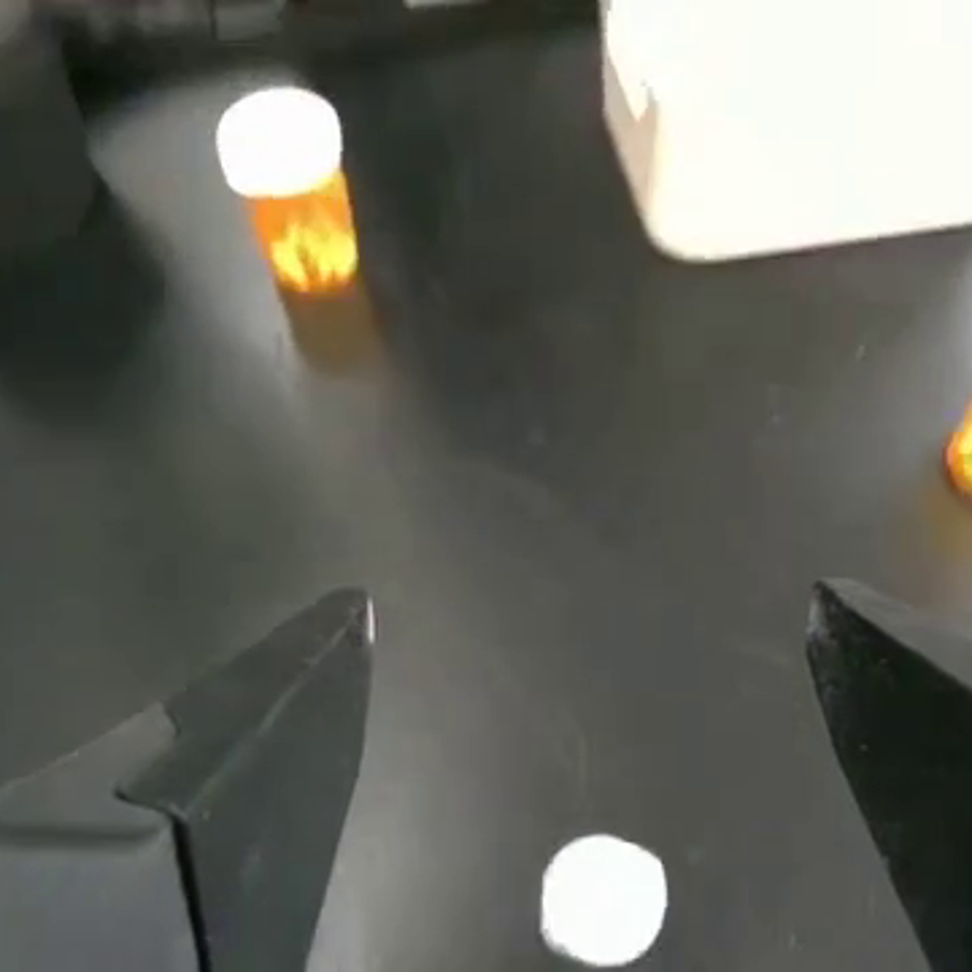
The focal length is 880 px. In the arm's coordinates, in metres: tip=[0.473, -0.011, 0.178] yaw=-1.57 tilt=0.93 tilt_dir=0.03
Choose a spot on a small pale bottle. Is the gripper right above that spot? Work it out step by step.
Small pale bottle: at (603, 895)
Spot straight below the gripper: (587, 832)
Gap right in the image: about 0.003 m
Gap up in the image: about -0.014 m
Image right, in the arm's axes = (cos(yaw), sin(yaw)) = (cos(-1.57), sin(-1.57)) = (0.001, -1.000)
Image up, in the arm's axes = (-sin(yaw), cos(yaw)) = (1.000, 0.001)
Move = gap right * image right + gap up * image up = 0.003 * (0.001, -1.000) + (-0.014) * (1.000, 0.001) = (-0.014, -0.003) m
Goal = tip + move = (0.473, -0.011) + (-0.014, -0.003) = (0.459, -0.014) m
Distance to move = sqrt((-0.014)^2 + (-0.003)^2) = 0.014 m
Lined up (within 0.02 m)? 0.014 < 0.02, so yes
